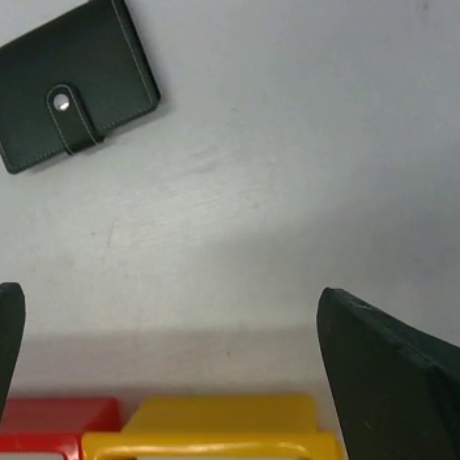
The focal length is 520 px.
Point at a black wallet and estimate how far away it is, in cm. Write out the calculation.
Location: (65, 84)
Endpoints: (41, 27), (90, 145)
Span in the image = √((90 − 41)² + (145 − 27)²) = 128 px
True span ≈ 7.7 cm
Distance = focal length × true span ÷ span in the image = 520 × 7.7 ÷ 128 = 31.3 cm
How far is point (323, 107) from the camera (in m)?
0.29
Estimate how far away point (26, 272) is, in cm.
33.7
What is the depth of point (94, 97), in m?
0.30
